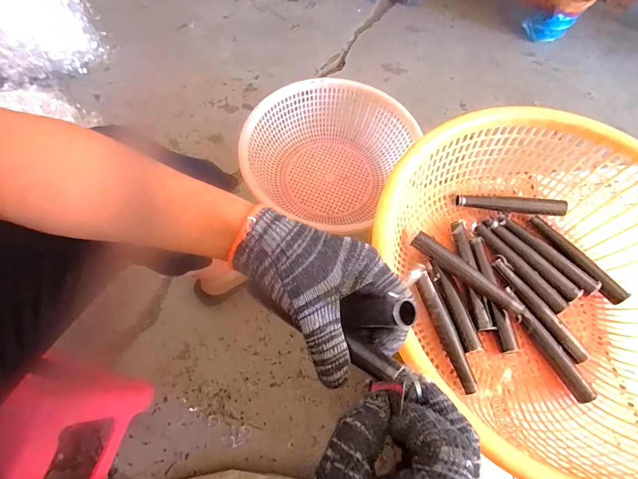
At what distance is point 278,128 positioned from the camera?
84.5cm

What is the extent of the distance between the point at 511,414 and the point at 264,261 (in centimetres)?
36.0

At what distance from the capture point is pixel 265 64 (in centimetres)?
101.6

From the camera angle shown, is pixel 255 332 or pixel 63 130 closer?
pixel 63 130

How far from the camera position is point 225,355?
0.684 metres

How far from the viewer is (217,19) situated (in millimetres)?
1081

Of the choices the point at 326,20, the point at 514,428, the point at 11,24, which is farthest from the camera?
the point at 326,20

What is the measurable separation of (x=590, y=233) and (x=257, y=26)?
1.066 metres

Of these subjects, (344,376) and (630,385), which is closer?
(344,376)

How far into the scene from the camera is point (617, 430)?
363 mm

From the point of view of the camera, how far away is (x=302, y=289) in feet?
0.726

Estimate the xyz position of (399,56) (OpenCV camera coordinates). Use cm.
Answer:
(24.4, -55.4, 103.9)

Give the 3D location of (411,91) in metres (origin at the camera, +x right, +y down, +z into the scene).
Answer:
(0.269, -0.432, 1.001)

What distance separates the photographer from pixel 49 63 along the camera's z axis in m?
0.854

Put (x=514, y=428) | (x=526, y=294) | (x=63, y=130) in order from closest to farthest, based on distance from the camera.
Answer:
(x=63, y=130) → (x=514, y=428) → (x=526, y=294)

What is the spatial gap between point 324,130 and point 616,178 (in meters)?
0.622

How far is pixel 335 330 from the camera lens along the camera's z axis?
22.3 centimetres

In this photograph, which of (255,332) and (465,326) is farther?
(255,332)

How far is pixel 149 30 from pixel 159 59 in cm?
12.7

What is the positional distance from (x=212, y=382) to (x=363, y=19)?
1149mm

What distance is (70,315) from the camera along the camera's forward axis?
0.391 meters

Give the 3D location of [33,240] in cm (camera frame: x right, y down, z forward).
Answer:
(-31.0, 0.1, 37.1)

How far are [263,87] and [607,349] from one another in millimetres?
955
